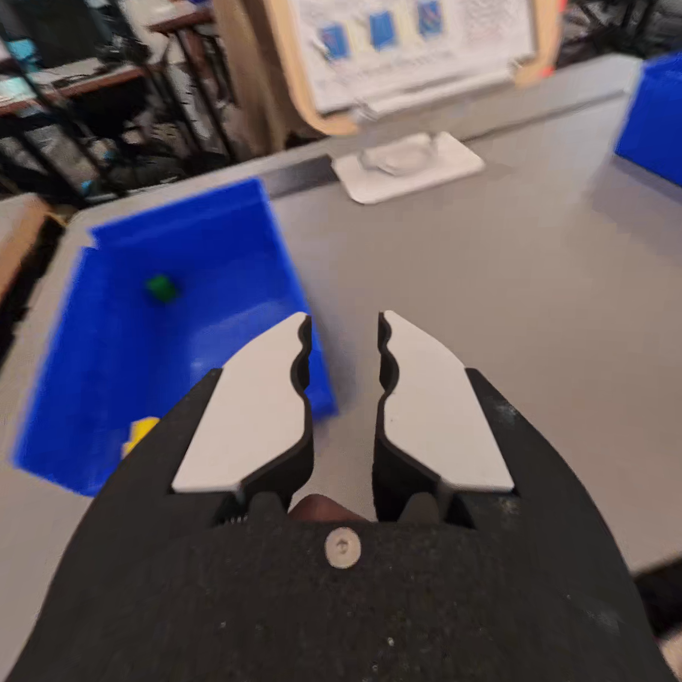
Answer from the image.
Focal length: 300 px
Point (521, 20) vs point (668, 449), which is nearer the lens? -> point (668, 449)
Say the depth of point (30, 266). Give it in m. Round it. -> 0.54 m
What's the depth of point (667, 117) in this frame in m? Round it. -> 0.37 m
Depth of point (169, 23) from the viewer in m? Round it. -> 1.57 m
Point (162, 438) or point (492, 35), which one's closer? -> point (162, 438)
Between point (169, 23) and point (521, 20), how far is it in m? Round it. -> 2.07 m
